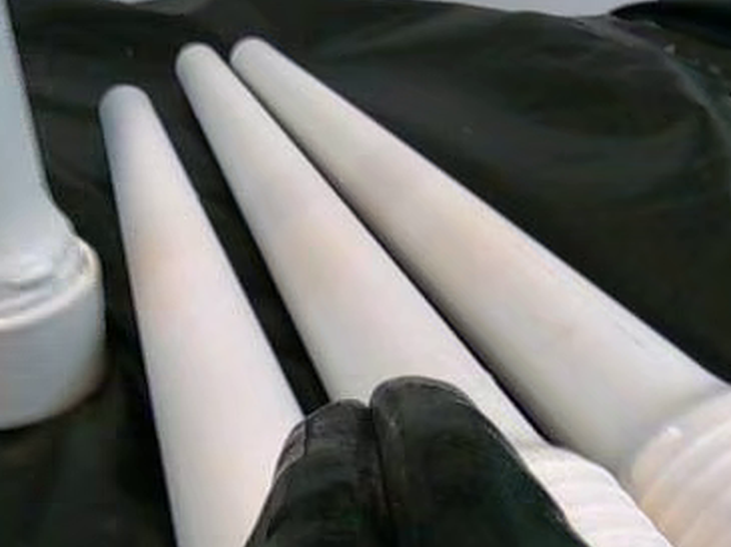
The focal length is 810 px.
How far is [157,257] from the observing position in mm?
211

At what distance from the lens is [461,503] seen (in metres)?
0.066

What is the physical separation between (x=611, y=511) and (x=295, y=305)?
4.15 inches

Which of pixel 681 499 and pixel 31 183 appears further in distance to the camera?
pixel 31 183

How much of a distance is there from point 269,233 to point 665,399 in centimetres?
12.4

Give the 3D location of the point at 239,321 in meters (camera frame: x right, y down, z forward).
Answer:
(-0.029, 0.011, 0.185)

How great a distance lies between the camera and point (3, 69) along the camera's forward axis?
0.164m

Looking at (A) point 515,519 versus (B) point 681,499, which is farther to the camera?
(B) point 681,499

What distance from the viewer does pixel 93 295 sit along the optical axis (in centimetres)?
18.7

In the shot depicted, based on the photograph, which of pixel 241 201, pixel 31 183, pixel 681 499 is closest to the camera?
pixel 681 499

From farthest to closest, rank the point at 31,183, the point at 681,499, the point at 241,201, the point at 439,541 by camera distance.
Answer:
the point at 241,201 → the point at 31,183 → the point at 681,499 → the point at 439,541

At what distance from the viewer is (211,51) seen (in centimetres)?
38.5

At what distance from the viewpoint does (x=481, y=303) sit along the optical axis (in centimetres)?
19.3

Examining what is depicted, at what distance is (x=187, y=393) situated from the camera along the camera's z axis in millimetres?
161

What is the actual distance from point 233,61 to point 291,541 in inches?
13.18

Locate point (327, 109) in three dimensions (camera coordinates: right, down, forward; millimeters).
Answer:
(-14, -59, 295)

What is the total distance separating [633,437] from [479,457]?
79 mm

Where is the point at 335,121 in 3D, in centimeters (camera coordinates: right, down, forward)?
(-1.1, -5.2, 28.5)

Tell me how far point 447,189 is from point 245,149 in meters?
0.083

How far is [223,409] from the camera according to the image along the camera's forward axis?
0.152 meters

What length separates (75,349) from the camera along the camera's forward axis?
0.183 m

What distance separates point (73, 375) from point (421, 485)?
0.138m

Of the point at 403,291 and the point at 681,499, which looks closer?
the point at 681,499
